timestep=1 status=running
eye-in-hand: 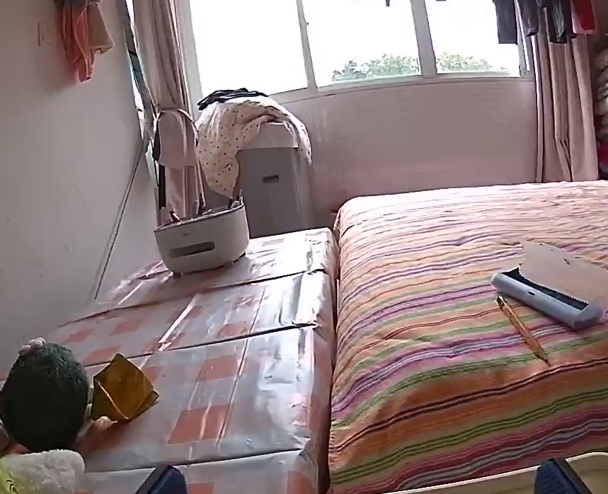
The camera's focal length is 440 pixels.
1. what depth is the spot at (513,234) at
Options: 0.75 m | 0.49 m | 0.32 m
0.75 m
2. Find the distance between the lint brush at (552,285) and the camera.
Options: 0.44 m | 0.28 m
0.44 m
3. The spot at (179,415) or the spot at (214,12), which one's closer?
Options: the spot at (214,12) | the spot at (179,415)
the spot at (179,415)
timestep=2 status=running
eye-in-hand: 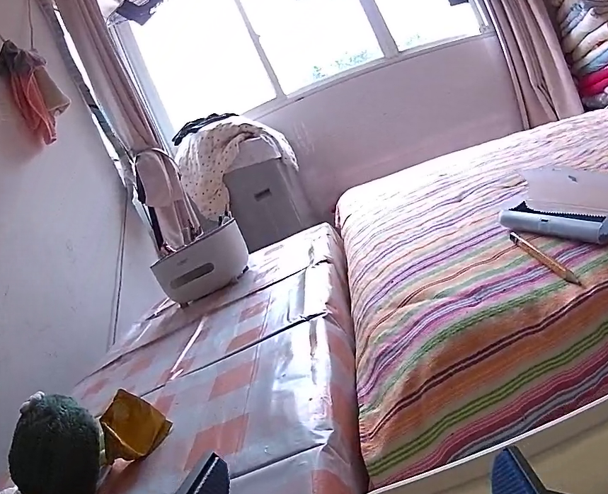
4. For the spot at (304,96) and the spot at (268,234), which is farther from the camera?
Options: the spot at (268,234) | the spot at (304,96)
the spot at (304,96)
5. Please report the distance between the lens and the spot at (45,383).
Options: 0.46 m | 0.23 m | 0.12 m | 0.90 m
0.90 m
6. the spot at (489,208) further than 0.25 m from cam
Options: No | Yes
Yes
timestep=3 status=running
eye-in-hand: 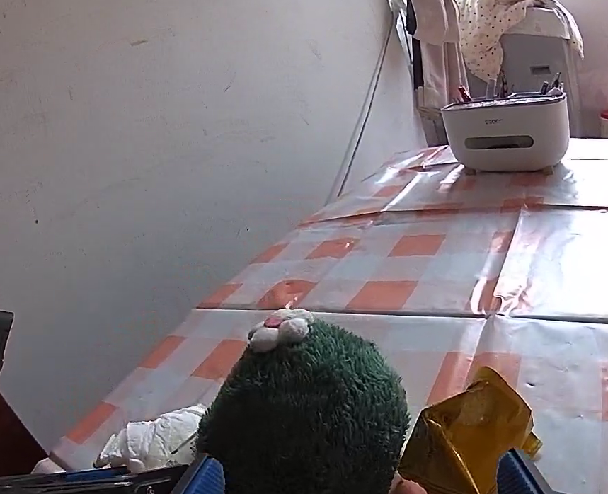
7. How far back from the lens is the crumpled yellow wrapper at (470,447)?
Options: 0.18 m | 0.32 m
0.18 m
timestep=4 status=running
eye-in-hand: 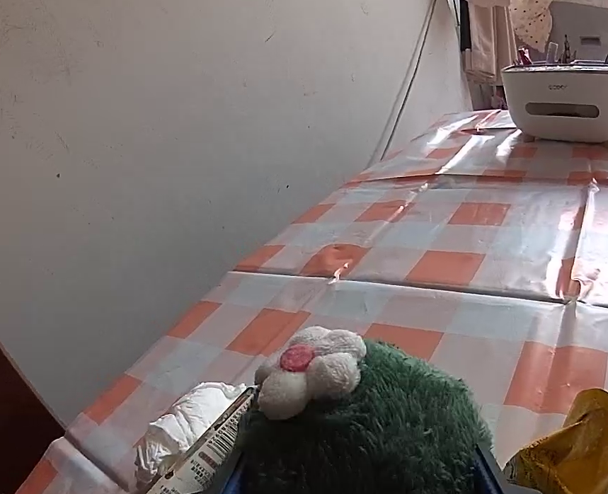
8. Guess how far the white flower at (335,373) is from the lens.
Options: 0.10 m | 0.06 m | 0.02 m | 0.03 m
0.10 m
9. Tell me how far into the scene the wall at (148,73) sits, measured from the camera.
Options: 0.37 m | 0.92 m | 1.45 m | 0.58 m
0.58 m
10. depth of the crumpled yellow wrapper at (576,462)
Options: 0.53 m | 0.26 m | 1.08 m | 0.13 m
0.13 m
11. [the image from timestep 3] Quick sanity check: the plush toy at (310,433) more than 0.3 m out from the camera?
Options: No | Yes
No
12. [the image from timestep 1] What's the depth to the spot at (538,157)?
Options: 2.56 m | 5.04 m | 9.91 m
2.56 m
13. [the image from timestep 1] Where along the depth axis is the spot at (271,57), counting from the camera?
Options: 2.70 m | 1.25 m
2.70 m
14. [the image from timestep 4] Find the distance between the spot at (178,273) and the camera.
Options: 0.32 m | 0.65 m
0.65 m
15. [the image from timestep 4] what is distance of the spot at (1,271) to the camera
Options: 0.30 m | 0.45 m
0.45 m
